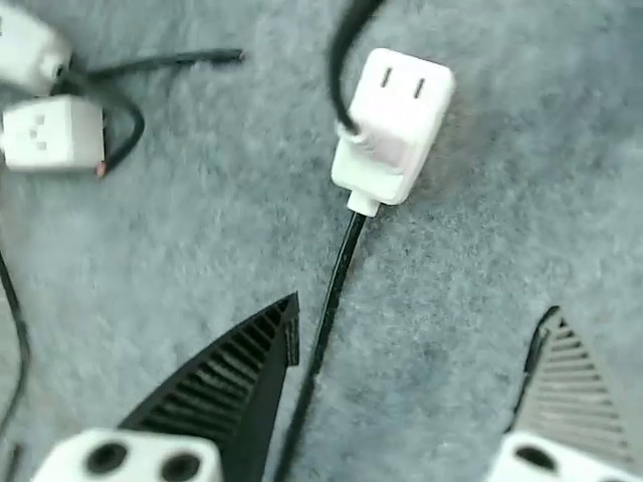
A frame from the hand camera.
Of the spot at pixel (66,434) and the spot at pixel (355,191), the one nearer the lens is the spot at pixel (355,191).
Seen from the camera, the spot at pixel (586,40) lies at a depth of 14.6 cm.
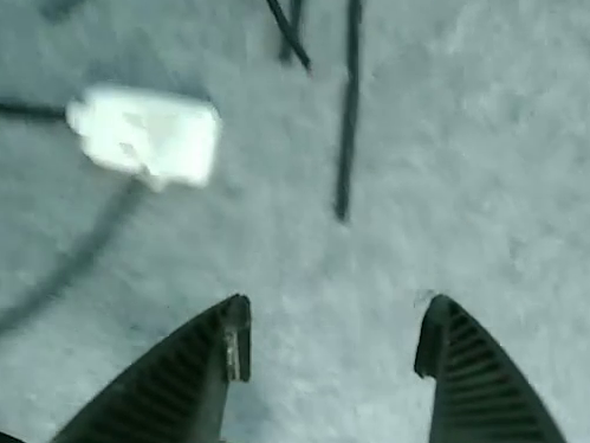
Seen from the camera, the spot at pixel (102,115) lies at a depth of 21.0 cm.
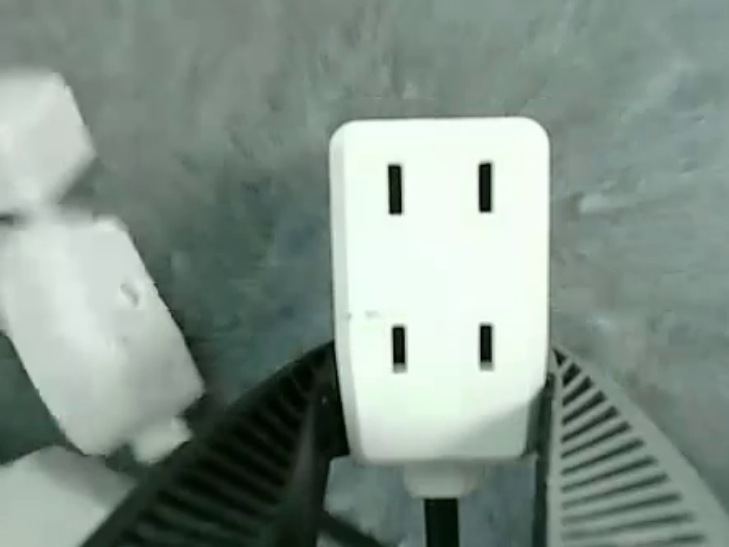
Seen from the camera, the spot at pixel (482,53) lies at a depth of 17.3 cm.
